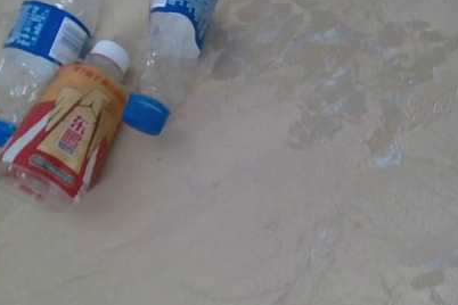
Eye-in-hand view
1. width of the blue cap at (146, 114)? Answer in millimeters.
28 mm
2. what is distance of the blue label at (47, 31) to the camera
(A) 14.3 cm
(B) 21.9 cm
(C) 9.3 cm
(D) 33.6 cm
(D)
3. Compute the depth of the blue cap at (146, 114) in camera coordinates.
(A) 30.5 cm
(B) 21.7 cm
(A)
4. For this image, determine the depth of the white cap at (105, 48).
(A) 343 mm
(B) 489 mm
(A)
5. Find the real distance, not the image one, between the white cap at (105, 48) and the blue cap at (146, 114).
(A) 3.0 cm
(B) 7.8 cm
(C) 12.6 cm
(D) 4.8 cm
(B)
